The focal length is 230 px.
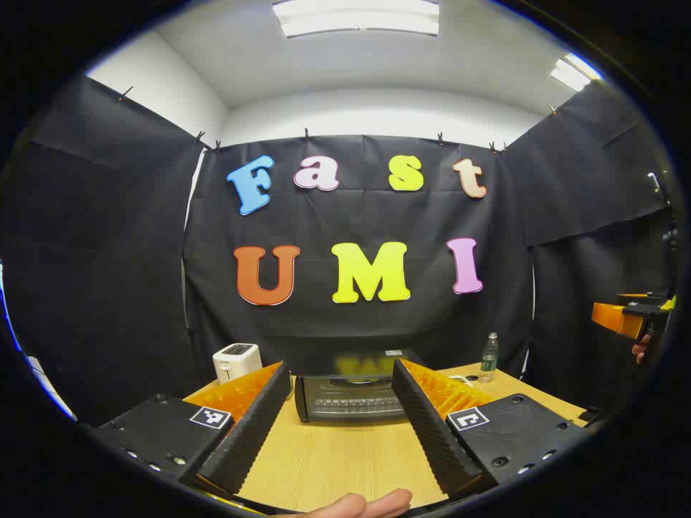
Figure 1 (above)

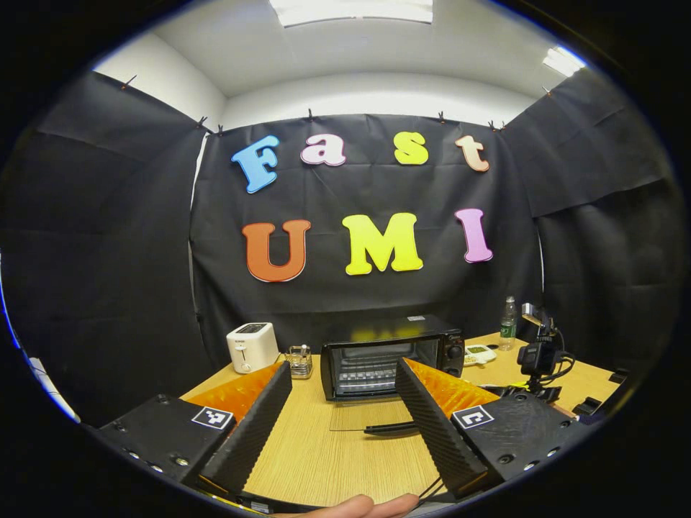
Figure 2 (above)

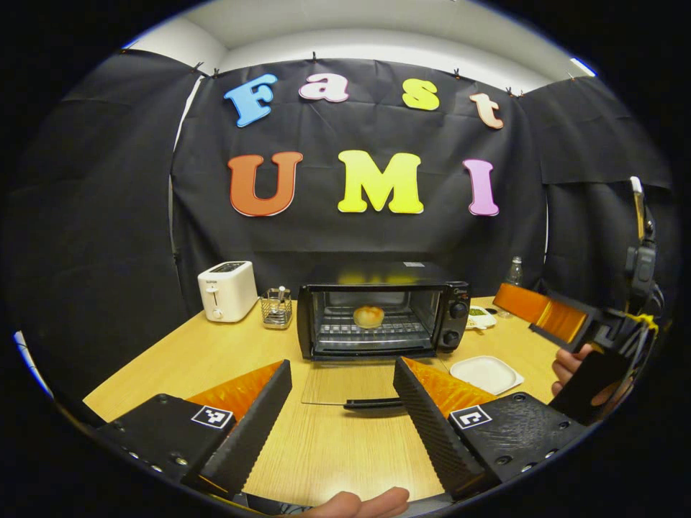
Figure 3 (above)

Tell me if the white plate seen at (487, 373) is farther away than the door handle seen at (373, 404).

yes

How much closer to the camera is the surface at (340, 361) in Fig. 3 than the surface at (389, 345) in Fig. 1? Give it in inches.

17.7

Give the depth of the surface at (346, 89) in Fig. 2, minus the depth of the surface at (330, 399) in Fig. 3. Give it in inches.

29.5

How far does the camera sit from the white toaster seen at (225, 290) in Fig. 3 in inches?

20.4

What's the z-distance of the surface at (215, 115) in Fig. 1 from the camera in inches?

42.8

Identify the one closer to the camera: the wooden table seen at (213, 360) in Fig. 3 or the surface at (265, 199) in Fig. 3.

wooden table seen at (213, 360) in Fig. 3

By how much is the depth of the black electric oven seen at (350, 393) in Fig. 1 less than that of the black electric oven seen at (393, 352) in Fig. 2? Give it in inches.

7.3

